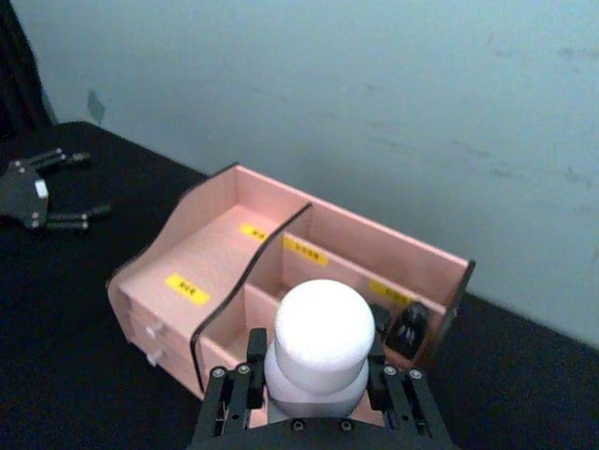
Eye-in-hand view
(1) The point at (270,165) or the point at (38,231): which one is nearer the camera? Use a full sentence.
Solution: Of the point at (38,231) and the point at (270,165), the one nearer the lens is the point at (38,231).
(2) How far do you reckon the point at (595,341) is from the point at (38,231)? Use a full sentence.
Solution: The estimated distance from the point at (38,231) to the point at (595,341) is 61.1 centimetres.
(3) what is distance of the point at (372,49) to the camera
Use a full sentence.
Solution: Seen from the camera, the point at (372,49) lies at a depth of 39.5 centimetres.
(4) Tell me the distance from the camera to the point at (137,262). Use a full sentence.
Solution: Along the camera's viewing axis, the point at (137,262) is 35.9 centimetres out.
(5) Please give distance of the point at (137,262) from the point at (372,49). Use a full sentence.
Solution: The point at (372,49) lies at a distance from the point at (137,262) of about 33.0 centimetres.
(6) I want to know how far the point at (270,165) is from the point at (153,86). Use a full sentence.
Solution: From the point at (270,165) to the point at (153,86) it is 26.2 centimetres.
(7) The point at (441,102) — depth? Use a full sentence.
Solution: The estimated depth of the point at (441,102) from the camera is 38.3 centimetres.
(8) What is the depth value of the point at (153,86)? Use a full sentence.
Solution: Seen from the camera, the point at (153,86) lies at a depth of 63.5 centimetres.
